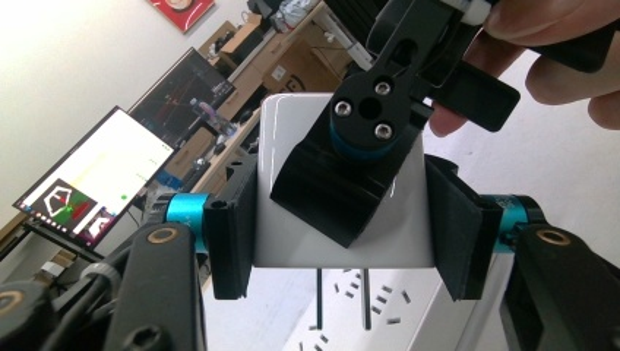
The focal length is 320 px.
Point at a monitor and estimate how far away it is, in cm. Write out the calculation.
Location: (78, 199)
Edge pixels: (51, 229), (139, 123)
Span in the image = sqrt((139 - 51)^2 + (229 - 123)^2) = 138 px
True span: about 60.2 cm
Depth = focal length * true span / span in the image = 320 * 60.2 / 138 = 139.6 cm
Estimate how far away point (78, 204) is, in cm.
143.5
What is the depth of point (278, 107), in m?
0.082
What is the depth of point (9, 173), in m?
2.121
